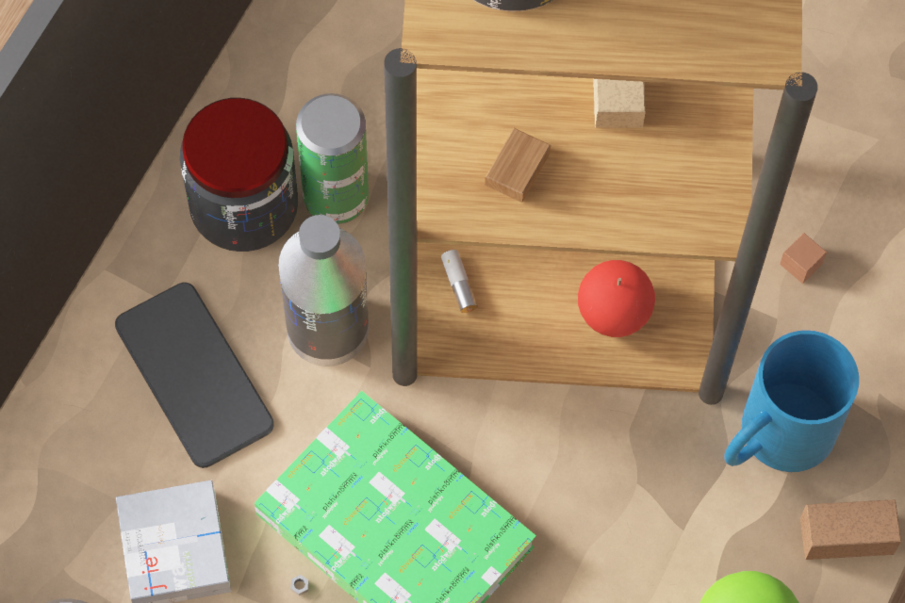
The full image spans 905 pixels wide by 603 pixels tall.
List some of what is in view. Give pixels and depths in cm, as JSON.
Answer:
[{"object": "phone", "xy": [194, 375], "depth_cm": 201.1}, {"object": "mug", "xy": [800, 391], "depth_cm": 201.6}]

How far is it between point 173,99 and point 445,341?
16.83 inches

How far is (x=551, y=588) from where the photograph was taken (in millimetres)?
1956

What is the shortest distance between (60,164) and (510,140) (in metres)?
0.475

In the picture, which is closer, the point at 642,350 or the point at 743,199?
the point at 743,199

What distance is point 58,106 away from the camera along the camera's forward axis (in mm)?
2039

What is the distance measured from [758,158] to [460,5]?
0.597 meters

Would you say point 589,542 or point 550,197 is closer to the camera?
point 550,197

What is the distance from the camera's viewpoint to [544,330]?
6.664ft

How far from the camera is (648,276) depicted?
205.0cm

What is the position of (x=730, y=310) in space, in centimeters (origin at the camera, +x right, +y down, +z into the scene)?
(19.9, 0.6, 184.3)

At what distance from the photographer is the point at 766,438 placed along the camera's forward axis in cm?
195.2

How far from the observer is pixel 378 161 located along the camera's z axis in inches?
82.42

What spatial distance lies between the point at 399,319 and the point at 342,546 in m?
0.182

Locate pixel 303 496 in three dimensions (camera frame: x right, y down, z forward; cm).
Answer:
(-11.3, 14.8, 195.1)

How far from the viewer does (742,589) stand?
6.181 feet

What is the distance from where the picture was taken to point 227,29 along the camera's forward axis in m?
2.363

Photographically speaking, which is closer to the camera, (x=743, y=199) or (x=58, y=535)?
(x=743, y=199)
